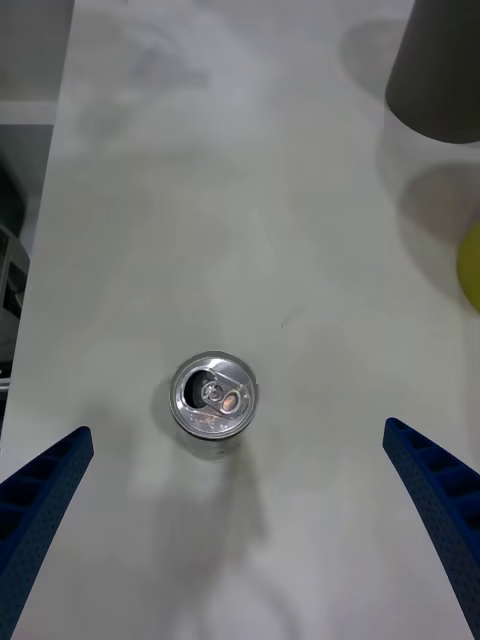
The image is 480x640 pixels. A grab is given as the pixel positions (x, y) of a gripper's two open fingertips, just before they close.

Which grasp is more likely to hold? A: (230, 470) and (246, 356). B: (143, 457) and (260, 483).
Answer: A

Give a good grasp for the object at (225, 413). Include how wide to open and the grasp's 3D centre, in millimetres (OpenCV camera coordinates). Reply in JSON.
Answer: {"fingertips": [[155, 398], [267, 414]], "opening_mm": 72, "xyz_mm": [-15, 53, 250]}

